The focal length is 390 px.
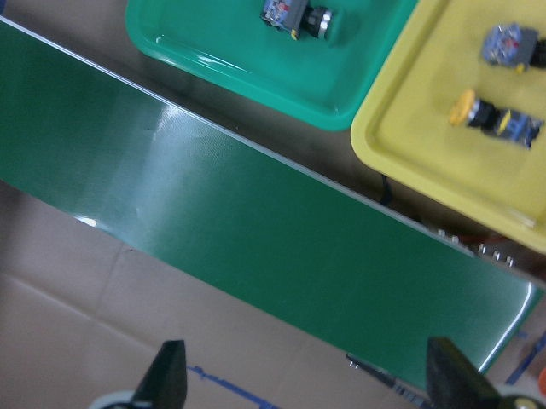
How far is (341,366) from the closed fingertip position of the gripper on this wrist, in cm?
36.2

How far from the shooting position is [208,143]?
0.37 meters

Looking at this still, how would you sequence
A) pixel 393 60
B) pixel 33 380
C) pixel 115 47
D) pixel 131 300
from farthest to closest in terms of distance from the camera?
pixel 33 380, pixel 131 300, pixel 115 47, pixel 393 60

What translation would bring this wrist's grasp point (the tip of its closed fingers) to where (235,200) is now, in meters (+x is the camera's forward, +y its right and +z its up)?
(0.220, -0.051, 0.061)

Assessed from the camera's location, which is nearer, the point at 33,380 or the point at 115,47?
the point at 115,47

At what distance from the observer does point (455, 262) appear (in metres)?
0.37

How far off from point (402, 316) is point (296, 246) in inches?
4.90

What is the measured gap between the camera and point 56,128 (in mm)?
383

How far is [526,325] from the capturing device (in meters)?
0.45

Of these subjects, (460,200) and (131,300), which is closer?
(460,200)

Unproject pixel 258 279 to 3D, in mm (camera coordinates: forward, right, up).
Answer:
(395, -19, -78)

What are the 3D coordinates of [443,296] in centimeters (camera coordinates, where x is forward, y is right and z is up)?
(37.7, 15.8, -9.0)

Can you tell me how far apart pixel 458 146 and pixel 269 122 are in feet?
0.66

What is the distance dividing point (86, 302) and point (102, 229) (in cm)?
16.2

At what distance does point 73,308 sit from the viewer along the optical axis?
0.51 m

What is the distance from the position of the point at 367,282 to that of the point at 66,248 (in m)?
0.37

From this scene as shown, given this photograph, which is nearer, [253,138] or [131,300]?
[253,138]

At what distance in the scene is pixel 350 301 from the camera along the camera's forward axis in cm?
38.9

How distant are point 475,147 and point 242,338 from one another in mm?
348

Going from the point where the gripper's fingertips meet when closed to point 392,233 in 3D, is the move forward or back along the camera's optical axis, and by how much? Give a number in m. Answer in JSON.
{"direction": "forward", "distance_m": 0.209}

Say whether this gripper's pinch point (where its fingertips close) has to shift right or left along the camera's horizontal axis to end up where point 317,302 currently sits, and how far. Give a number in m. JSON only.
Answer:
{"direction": "right", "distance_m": 0.029}

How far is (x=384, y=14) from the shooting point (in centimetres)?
38.7

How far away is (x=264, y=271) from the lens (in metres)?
0.39

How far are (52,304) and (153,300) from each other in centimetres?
14.1

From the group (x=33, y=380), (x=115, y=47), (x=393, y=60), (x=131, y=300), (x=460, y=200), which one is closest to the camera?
(x=393, y=60)

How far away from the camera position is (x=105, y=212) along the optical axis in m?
0.40

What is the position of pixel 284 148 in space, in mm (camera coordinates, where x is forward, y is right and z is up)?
(433, 7, 58)
